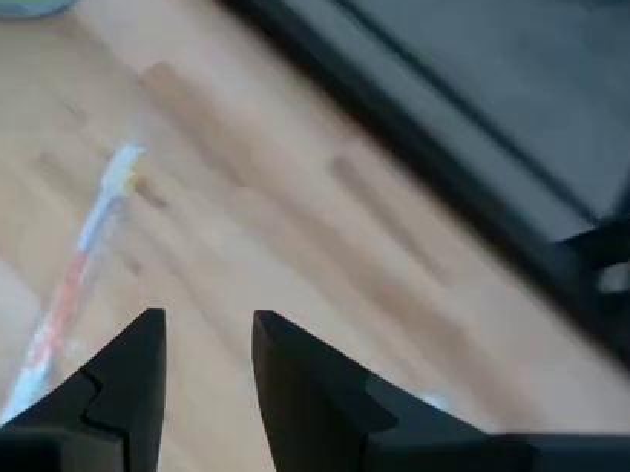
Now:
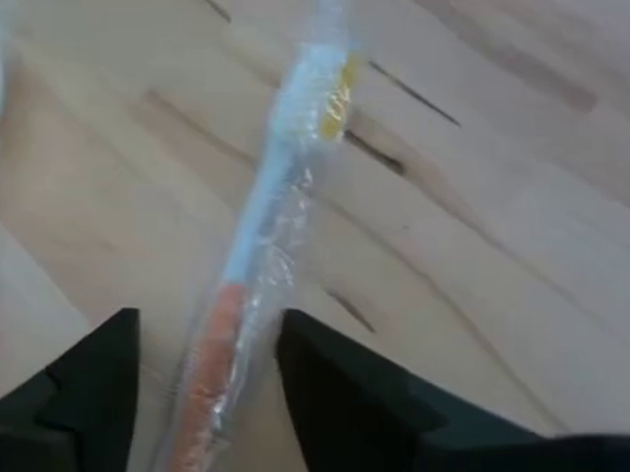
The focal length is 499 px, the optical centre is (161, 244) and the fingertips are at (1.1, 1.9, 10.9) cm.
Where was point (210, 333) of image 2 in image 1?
[67, 274]
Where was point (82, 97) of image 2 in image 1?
[4, 152]
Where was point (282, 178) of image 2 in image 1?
[105, 207]
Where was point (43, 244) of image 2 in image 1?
out of view
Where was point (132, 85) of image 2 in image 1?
[30, 148]
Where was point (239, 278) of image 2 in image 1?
[83, 249]
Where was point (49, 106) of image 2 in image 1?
out of view
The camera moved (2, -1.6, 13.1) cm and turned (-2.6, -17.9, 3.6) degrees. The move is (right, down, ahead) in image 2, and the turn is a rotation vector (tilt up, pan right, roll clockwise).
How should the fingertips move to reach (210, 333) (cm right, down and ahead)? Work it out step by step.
Match in image 1: (67, 274)
Lens distortion: small
Without the rotation = (67, 274) rotated by (2.6, 17.9, -3.6) degrees = (226, 252)
Disparity in y = 252 - 333 = -81 px
Pixels from centre = 252 - 244 = 8 px
Depth = (focal length * move down - pixels from centre * move ahead) / disparity = (499 * (-1.6) - 8 * 13.1) / (-81) = (-798.4 - 104.8) / (-81) = -903.2 / (-81) = 11.2 cm
Right of the camera = (x - centre x) * depth / focal length = (210 - 161) * 11.2 / 499 = 1.1 cm
Down from the camera = (y - centre y) * depth / focal length = (333 - 244) * 11.2 / 499 = 2.0 cm
Offset = (right, down, depth) - fingertips = (1.1, 2.0, 11.2) - (1.1, 1.9, 10.9) = (0.0, 0.1, 0.3) cm
Would closing now pinch that exact spot? yes
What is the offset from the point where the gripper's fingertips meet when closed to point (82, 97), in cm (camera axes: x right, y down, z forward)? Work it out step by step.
Match in image 1: (4, 152)
Lens distortion: small
Without the rotation = (4, 152) rotated by (2.6, 17.9, -3.6) degrees = (158, 138)
Disparity in x = 158 - 82 = 76 px
Pixels from centre = 158 - 161 = -3 px
Depth = (focal length * move right - pixels from centre * move ahead) / disparity = (499 * 2 - (-3) * 13.1) / 76 = (998 - (-39.3)) / 76 = 1037.3 / 76 = 13.6 cm
Right of the camera = (x - centre x) * depth / focal length = (82 - 161) * 13.6 / 499 = -2.2 cm
Down from the camera = (y - centre y) * depth / focal length = (97 - 244) * 13.6 / 499 = -4.0 cm
Offset = (right, down, depth) - fingertips = (-2.2, -4.0, 13.6) - (1.1, 1.9, 10.9) = (-3.3, -5.9, 2.7) cm
Would closing now pinch that exact spot? no
